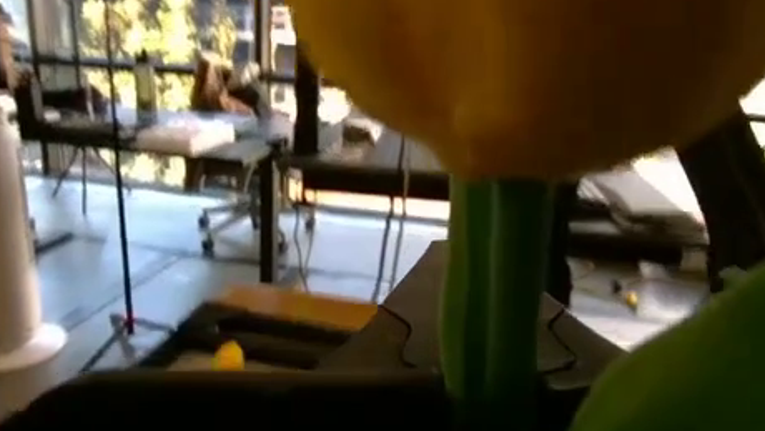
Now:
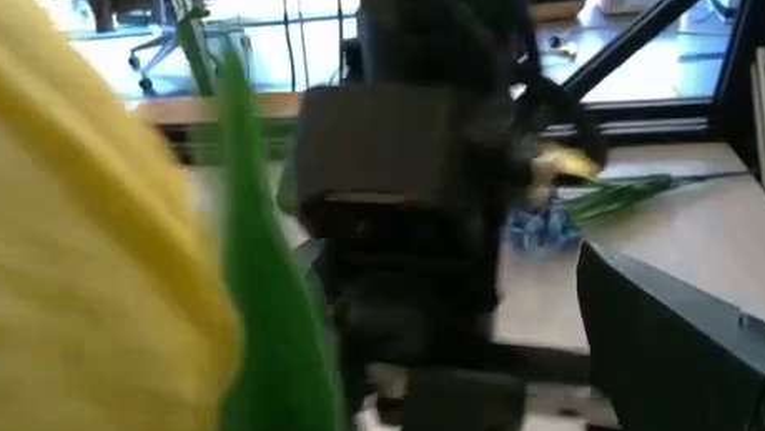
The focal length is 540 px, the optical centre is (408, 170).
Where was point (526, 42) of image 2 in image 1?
moved
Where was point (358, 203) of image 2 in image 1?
moved
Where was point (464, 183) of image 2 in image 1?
moved
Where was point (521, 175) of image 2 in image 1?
moved
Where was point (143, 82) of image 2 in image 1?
[206, 242]
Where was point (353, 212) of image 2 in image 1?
moved
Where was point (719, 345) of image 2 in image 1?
on the gripper
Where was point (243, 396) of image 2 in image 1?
on the gripper
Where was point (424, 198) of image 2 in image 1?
moved
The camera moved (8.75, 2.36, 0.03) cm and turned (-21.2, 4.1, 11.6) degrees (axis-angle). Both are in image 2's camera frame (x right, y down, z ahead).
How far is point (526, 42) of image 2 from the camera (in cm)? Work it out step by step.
Match in image 1: it moved, so can't triangulate
Depth ≈ 16.9 cm
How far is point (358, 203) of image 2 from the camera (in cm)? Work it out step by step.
Match in image 1: it moved, so can't triangulate
Depth ≈ 13.1 cm
